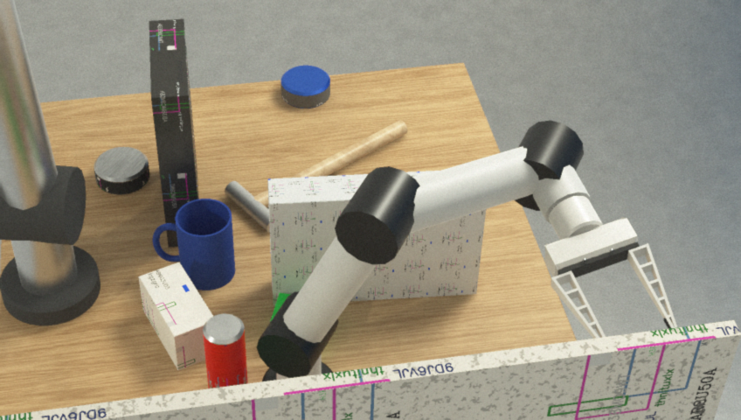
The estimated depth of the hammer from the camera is 7 ft.
